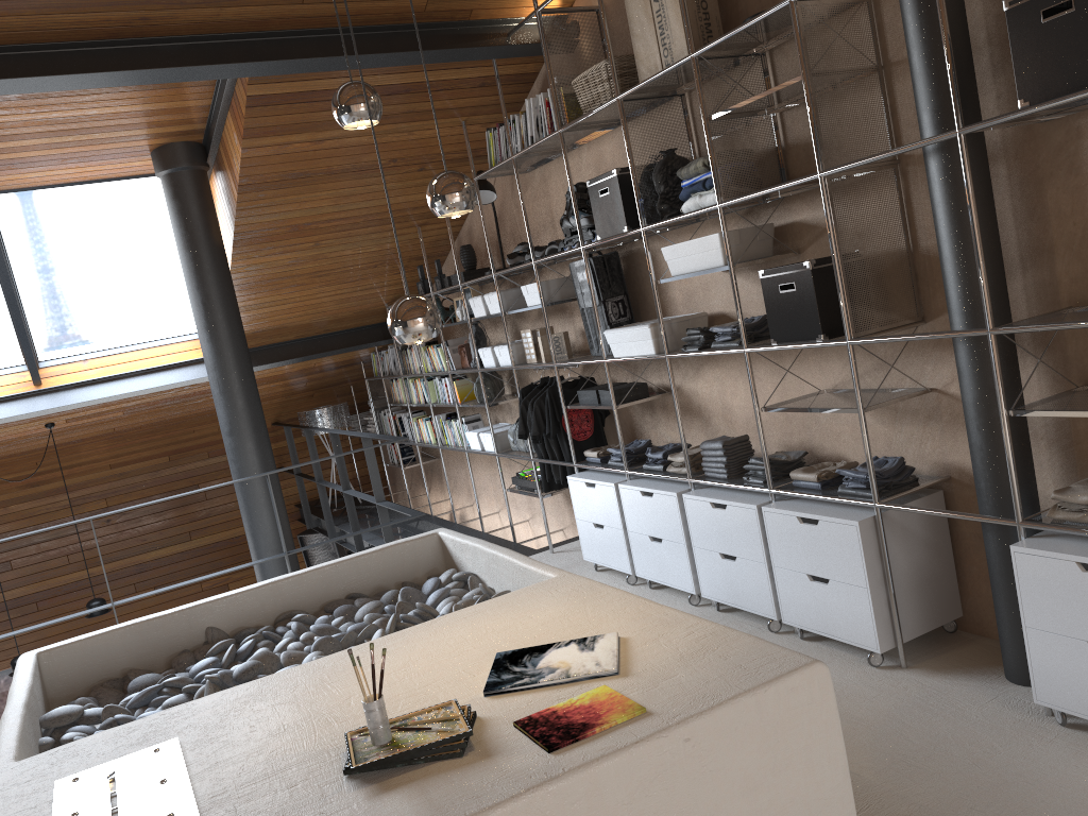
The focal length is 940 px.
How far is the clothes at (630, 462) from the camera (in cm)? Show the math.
Edge pixels: (608, 462), (645, 461)
Real size ≈ 19.8 cm
Size in pixels = sqrt((645 - 608)^2 + (462 - 461)^2) = 37 px
Depth = focal length * real size / size in pixels = 940 * 19.8 / 37 = 503.0 cm
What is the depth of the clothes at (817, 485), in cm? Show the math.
Edge pixels: (792, 485), (842, 480)
Real size ≈ 19.8 cm
Size in pixels = sqrt((842 - 792)^2 + (485 - 480)^2) = 50 px
Depth = focal length * real size / size in pixels = 940 * 19.8 / 50 = 372.2 cm
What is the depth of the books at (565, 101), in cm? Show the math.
Edge pixels: (558, 83), (564, 124)
Real size ≈ 20.9 cm
Size in pixels = sqrt((564 - 558)^2 + (124 - 83)^2) = 41 px
Depth = focal length * real size / size in pixels = 940 * 20.9 / 41 = 479.2 cm
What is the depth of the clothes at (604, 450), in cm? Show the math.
Edge pixels: (583, 454), (621, 450)
Real size ≈ 21.0 cm
Size in pixels = sqrt((621 - 583)^2 + (454 - 450)^2) = 38 px
Depth = focal length * real size / size in pixels = 940 * 21.0 / 38 = 519.5 cm
